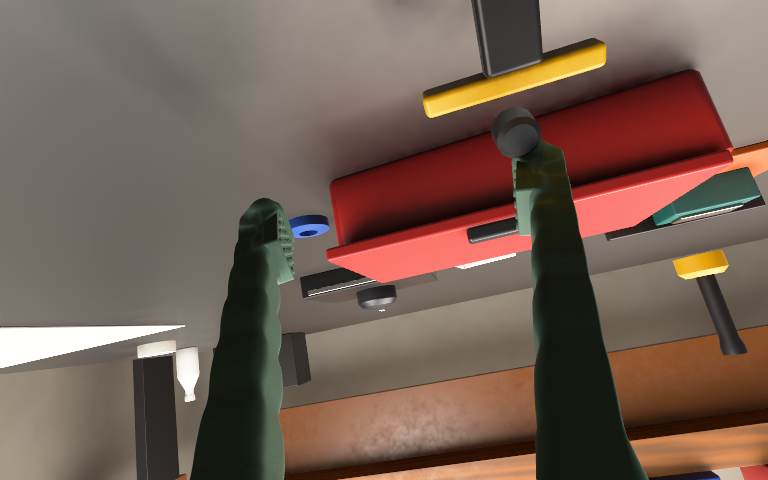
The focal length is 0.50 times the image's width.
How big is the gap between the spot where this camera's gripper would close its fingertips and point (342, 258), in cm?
7.1

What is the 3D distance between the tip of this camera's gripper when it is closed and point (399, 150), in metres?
0.077

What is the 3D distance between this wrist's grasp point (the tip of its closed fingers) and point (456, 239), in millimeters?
78

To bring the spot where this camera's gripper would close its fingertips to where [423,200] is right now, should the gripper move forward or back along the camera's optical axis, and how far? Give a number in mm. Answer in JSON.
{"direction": "forward", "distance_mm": 66}

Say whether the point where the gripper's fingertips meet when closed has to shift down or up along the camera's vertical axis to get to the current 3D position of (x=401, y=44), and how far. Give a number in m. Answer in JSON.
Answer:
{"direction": "up", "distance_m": 0.056}

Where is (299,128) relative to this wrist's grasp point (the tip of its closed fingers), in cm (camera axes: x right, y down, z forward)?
(-4.7, -3.6, 2.4)

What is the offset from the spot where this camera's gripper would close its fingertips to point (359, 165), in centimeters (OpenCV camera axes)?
(-2.1, -2.7, 7.8)

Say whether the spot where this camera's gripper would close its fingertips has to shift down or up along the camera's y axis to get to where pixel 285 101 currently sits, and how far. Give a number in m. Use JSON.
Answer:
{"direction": "up", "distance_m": 0.041}

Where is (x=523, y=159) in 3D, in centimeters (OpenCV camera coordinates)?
(5.2, -3.0, 14.7)

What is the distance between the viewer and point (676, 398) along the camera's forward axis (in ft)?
5.296

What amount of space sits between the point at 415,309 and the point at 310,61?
1.711 m

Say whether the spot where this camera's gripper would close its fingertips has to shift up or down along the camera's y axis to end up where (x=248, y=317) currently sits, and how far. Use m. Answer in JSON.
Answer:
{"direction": "down", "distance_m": 0.040}

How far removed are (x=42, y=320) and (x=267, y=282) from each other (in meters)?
0.569

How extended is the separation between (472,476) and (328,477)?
63.4 centimetres

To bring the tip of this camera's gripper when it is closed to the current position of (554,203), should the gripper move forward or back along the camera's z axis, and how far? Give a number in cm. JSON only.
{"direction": "back", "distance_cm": 5.5}

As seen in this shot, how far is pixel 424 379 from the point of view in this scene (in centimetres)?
225.1

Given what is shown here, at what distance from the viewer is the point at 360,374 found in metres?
2.341

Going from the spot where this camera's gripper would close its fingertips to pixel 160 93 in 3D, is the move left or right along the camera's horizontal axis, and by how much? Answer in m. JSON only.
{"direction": "left", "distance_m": 0.092}

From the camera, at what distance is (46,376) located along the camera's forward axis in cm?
204.0

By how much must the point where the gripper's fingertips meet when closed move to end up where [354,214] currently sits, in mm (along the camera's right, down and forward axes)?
(-24, 3, 77)
